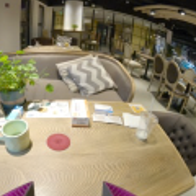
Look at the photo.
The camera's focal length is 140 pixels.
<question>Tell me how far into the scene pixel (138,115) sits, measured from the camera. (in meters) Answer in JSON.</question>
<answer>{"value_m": 0.802}</answer>
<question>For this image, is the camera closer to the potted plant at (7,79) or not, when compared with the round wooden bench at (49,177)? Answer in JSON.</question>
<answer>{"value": false}</answer>
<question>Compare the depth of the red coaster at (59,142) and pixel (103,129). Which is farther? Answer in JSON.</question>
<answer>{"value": "pixel (103,129)"}</answer>
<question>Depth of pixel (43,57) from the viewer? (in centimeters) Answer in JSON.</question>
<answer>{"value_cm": 151.5}</answer>
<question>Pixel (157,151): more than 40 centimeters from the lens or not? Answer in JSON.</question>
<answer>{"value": true}</answer>
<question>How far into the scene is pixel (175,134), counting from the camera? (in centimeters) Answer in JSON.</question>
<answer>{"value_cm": 101.6}</answer>
